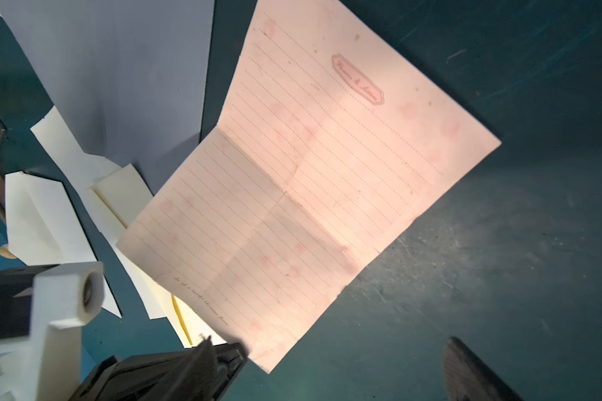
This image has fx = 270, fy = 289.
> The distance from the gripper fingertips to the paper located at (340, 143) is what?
104 millimeters.
